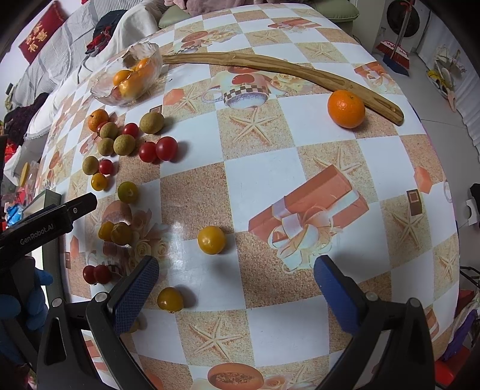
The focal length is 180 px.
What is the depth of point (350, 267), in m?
0.122
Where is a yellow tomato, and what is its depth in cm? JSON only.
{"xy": [211, 240], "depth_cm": 13.2}
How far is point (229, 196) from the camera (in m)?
0.153
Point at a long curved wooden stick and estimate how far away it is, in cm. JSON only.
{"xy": [269, 64], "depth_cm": 17.0}
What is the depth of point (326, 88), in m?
0.158
